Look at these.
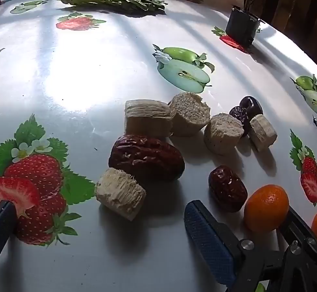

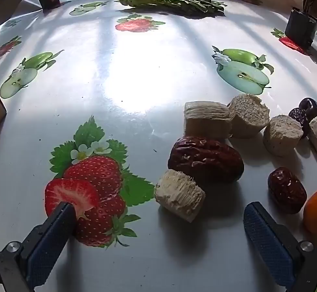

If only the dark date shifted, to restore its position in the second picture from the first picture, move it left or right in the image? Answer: Right
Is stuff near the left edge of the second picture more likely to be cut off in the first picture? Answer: Yes
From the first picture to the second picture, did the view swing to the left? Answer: Yes
